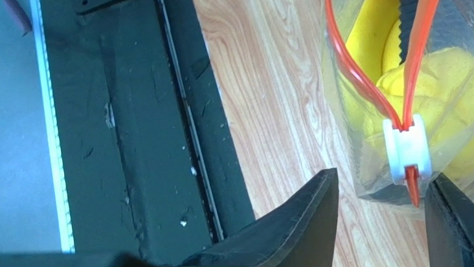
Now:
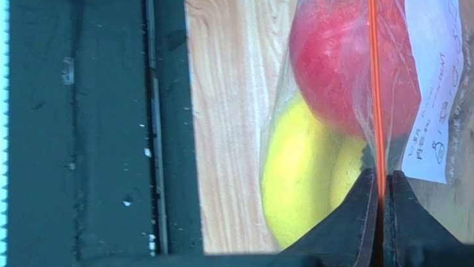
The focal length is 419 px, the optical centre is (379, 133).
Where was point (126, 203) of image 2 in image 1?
[183, 223]
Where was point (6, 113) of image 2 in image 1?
[61, 167]
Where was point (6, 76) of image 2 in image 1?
[57, 135]
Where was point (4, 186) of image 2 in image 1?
[71, 234]
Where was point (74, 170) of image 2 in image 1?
[129, 204]
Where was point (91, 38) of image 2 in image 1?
[124, 83]
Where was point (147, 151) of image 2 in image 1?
[193, 170]
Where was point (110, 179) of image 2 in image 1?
[163, 204]
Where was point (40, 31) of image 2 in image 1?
[80, 88]
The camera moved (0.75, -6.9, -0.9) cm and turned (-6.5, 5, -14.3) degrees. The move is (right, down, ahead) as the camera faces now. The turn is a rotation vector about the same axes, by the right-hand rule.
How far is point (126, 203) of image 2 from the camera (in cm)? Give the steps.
Same point in image 1: (183, 223)
Lens distortion: small
Corrected for the turn = (183, 223) rotated by (6.5, -5, 14.3) degrees = (128, 121)
Parallax in y = 121 - 203 = -82 px
Pixels from centre = 121 - 133 = -12 px
Depth = (focal length * move down - pixels from centre * move ahead) / parallax = (419 * (-6.9) - (-12) * (-0.9)) / (-82) = (-2891.1 - 10.8) / (-82) = -2901.9 / (-82) = 35.4 cm
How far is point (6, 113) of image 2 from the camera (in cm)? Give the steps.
Same point in image 1: (61, 167)
Lens distortion: too large to triangulate
Depth ~ 35.9 cm
